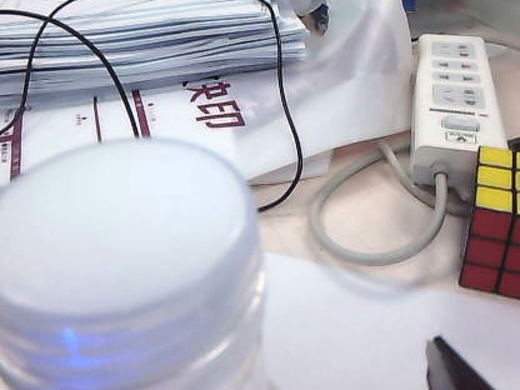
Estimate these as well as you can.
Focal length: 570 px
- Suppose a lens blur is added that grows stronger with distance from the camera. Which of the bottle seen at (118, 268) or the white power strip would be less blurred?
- The bottle
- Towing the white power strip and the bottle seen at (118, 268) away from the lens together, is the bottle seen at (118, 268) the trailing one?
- Yes
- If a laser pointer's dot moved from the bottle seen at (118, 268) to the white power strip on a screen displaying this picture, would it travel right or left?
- Right
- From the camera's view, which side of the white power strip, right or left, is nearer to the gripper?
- Left
